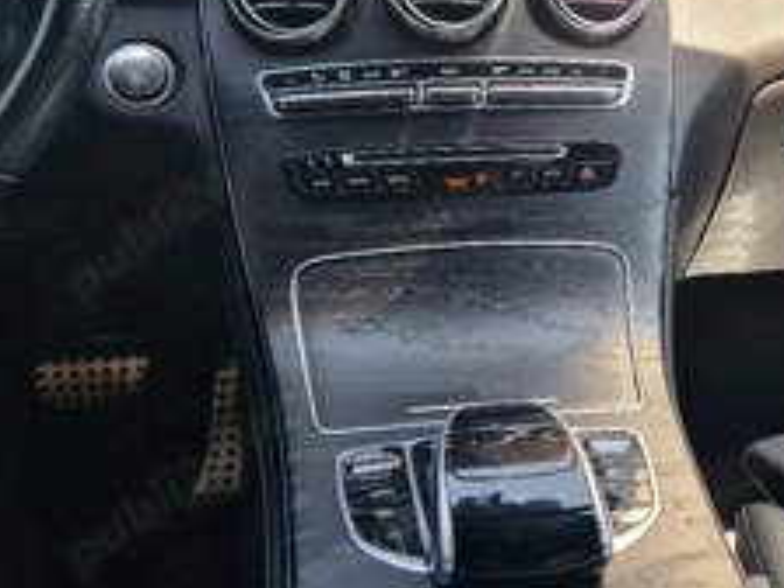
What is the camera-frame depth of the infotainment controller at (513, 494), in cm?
42.7
